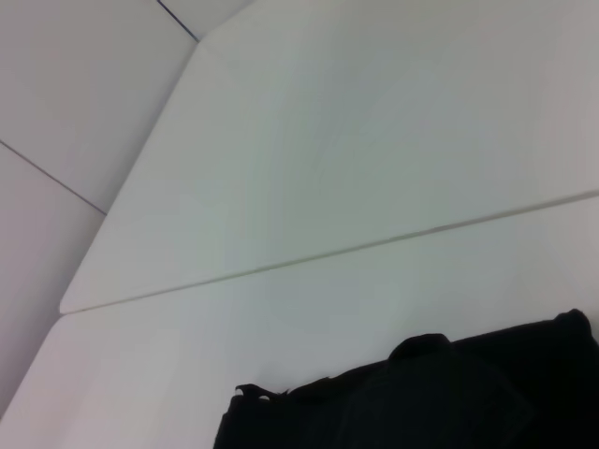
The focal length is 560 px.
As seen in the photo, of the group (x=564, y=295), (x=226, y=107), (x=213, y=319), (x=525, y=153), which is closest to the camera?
(x=564, y=295)

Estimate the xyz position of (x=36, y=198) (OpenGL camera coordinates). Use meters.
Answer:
(-0.383, 0.040, -0.816)

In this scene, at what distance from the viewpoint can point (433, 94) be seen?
47.3cm

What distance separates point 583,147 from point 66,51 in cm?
78.3

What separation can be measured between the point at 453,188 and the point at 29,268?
636 mm

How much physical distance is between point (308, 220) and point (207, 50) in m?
0.617

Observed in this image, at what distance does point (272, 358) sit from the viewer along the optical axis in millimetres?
417

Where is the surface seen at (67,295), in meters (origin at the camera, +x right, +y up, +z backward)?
(-0.319, -0.093, -0.769)

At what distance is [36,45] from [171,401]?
0.621 m

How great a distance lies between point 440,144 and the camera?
1.410 feet

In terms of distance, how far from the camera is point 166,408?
0.470 m

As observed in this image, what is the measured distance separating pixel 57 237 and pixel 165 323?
36.8 cm

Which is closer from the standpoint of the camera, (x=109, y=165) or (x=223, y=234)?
(x=223, y=234)

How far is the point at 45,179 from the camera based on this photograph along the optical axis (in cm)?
83.0

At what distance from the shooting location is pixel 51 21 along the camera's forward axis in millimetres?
861

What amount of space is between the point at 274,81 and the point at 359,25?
0.130 m

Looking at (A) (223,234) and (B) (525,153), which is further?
(A) (223,234)

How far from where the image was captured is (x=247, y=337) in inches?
17.79

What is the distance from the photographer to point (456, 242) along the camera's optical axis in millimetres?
364

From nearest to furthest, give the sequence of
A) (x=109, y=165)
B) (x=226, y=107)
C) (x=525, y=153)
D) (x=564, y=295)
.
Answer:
(x=564, y=295) → (x=525, y=153) → (x=226, y=107) → (x=109, y=165)

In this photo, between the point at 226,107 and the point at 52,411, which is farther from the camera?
the point at 226,107

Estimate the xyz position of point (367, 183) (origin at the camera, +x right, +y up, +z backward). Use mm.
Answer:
(51, 35, -463)

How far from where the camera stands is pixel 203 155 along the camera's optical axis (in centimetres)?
73.4
